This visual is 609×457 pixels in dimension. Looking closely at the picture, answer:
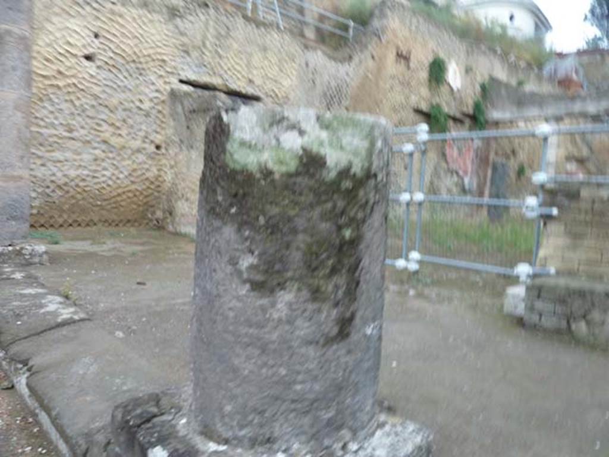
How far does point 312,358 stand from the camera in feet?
3.79

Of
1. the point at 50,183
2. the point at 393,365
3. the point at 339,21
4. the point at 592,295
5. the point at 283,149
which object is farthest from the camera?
the point at 339,21

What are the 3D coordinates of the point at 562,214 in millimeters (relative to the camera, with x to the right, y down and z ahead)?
(1604, -85, 3137)

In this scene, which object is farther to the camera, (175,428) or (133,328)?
(133,328)

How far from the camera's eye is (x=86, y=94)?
5.95 m

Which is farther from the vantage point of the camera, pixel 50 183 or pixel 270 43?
pixel 270 43

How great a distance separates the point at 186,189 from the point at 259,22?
9.81 feet

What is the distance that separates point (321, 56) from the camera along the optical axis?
29.1 ft

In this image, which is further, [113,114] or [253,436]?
[113,114]

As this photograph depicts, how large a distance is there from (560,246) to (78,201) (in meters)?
5.16

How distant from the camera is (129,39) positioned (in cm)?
625

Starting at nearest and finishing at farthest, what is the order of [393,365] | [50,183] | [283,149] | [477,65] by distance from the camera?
[283,149] → [393,365] → [50,183] → [477,65]

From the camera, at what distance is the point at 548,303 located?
9.79 feet

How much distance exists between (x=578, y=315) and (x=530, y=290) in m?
0.29

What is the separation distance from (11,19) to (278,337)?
12.7 feet

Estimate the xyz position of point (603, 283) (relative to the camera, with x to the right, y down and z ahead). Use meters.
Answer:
(1.70, 0.31, 2.86)

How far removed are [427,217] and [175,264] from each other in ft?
8.57

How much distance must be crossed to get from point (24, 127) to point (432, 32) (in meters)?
9.41

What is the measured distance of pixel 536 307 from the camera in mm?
3031

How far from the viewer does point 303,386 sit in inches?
45.6

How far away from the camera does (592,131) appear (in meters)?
3.15

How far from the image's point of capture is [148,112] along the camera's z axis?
21.3ft

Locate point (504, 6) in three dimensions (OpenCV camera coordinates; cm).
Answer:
(909, -1011, 2297)
